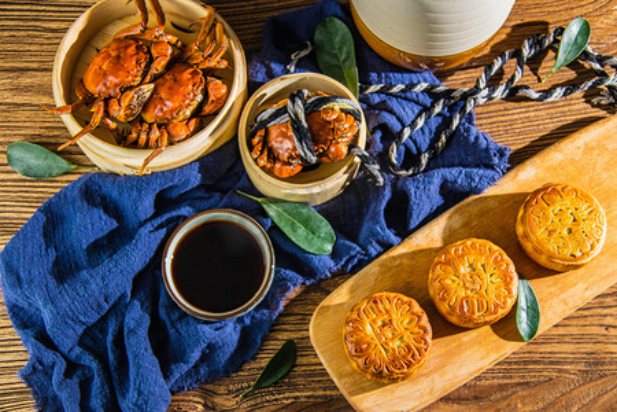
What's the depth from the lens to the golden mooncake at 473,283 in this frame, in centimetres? Looking through the camera, the golden mooncake at 473,283 is about 73.5 centimetres away.
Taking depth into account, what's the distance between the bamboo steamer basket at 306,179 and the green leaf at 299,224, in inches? Between the bamboo steamer basket at 306,179 and the green leaf at 299,224, the distance is 1.4 inches.
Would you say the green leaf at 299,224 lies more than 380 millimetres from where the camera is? Yep
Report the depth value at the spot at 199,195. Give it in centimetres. The depth of the spot at 199,195 is 78.3 centimetres.
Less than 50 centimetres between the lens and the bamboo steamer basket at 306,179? Nope
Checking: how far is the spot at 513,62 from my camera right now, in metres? The distance between the lens and the spot at 513,62 is 0.802 metres.
